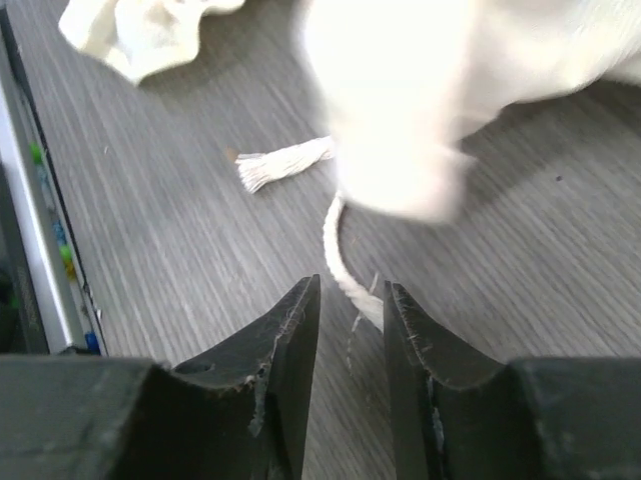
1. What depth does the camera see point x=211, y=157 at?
~212 millimeters
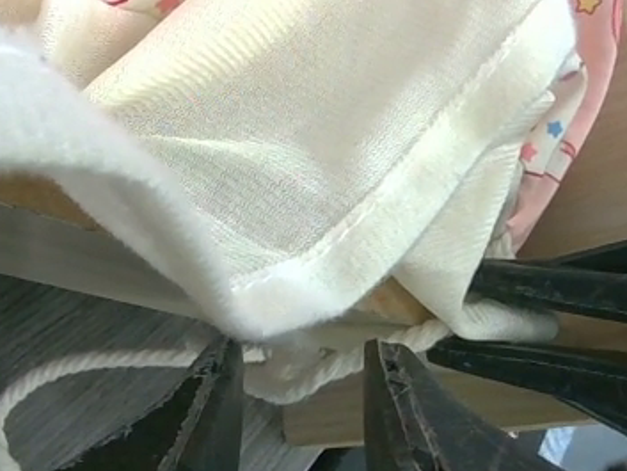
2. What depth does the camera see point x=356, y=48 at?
~127 millimeters
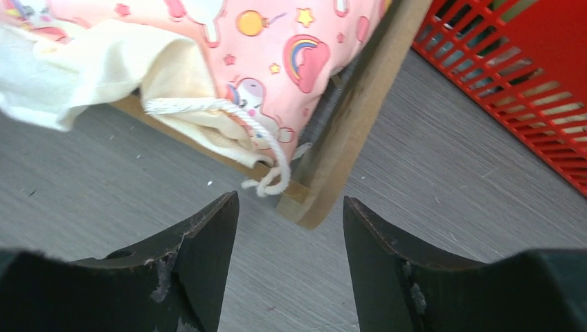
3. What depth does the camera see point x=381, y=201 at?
~351 millimeters
